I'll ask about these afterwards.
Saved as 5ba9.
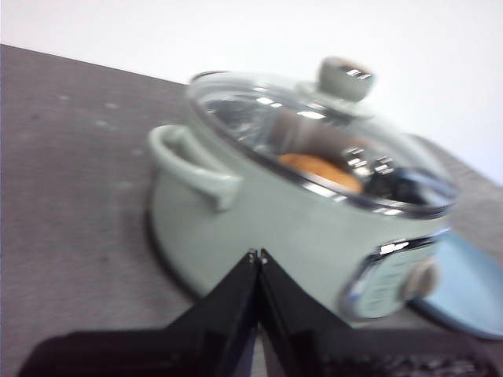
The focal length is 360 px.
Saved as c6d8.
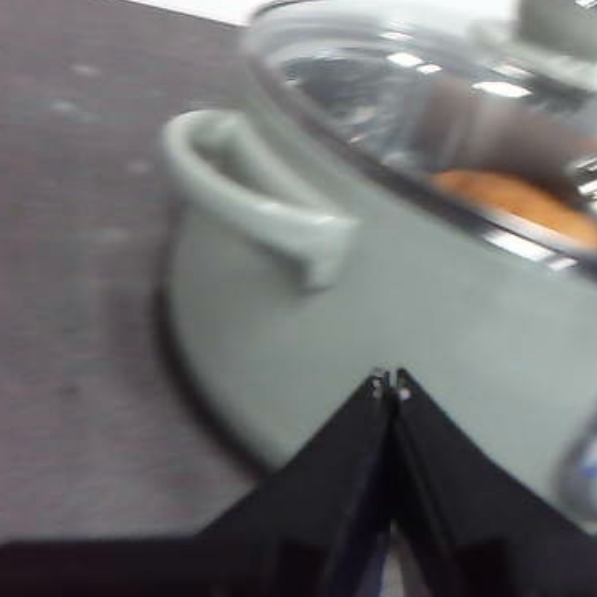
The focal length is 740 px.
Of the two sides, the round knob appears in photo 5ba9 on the right.
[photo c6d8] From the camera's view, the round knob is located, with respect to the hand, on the right.
